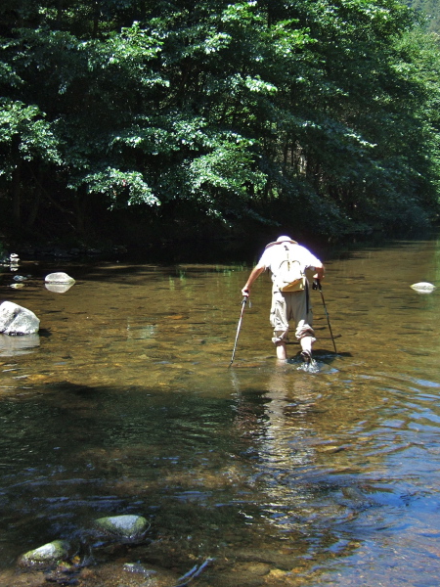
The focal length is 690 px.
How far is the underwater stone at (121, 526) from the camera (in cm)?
393.6
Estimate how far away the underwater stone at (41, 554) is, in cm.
363.7
